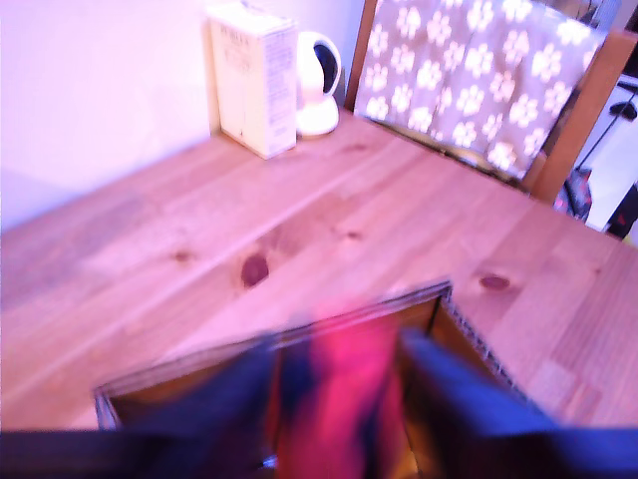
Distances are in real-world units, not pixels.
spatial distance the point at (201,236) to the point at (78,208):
13.8 centimetres
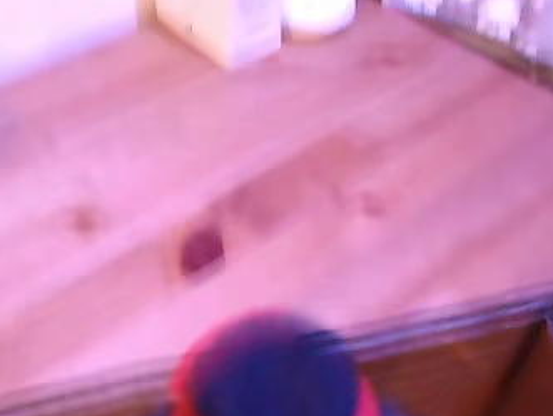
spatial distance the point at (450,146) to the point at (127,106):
22.0 centimetres
